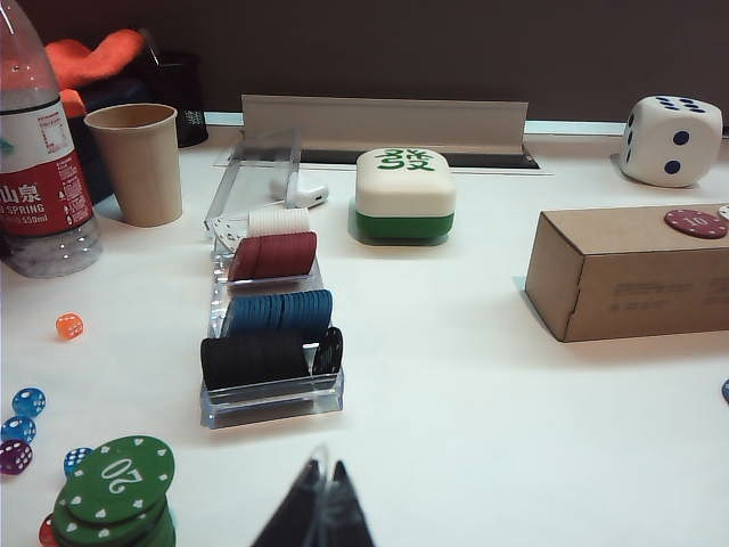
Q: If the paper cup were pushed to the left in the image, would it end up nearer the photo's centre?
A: No.
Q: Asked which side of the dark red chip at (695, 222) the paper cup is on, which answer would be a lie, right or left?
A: Right.
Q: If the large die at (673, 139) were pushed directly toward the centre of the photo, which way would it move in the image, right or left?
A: Left.
